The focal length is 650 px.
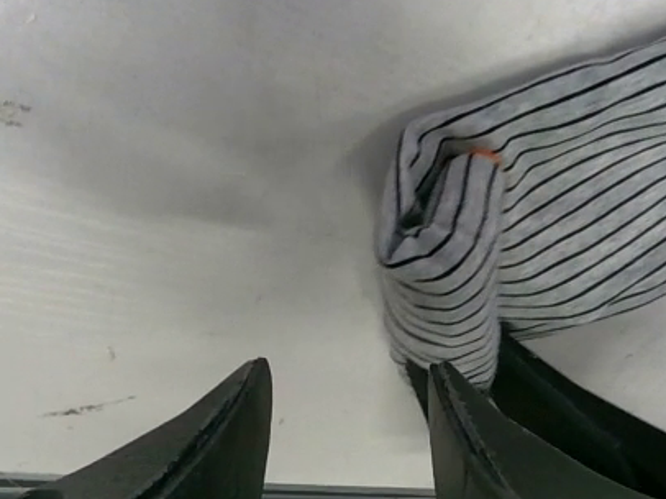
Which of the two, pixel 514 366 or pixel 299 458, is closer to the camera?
pixel 514 366

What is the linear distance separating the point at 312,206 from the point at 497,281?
0.202 feet

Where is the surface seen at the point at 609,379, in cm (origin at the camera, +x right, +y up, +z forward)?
(12.5, -5.9, 28.0)

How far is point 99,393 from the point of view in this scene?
0.687 feet

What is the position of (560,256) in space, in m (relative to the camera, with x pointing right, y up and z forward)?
(0.072, -0.002, 0.199)

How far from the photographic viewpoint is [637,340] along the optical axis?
0.867 ft

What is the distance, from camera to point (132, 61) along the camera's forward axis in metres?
0.145

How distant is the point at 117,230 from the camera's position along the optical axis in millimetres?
172

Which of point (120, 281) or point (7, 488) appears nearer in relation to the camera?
point (120, 281)

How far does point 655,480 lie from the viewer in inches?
6.59

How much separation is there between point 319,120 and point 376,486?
0.193 metres

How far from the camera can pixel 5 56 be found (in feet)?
0.455

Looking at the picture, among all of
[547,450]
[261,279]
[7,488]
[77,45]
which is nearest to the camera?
[547,450]

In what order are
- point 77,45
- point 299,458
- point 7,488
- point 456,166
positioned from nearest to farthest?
point 77,45
point 456,166
point 7,488
point 299,458

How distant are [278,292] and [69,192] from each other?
6.6cm

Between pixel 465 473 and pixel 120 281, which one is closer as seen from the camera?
pixel 465 473

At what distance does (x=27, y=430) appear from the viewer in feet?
0.698

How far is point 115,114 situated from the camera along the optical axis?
0.498 ft

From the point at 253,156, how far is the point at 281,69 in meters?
0.024

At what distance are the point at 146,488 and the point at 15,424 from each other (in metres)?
0.157

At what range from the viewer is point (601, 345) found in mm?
260

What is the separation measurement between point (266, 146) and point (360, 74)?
0.096 ft

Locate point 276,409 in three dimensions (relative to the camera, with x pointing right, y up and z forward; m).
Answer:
(-0.021, -0.059, 0.237)
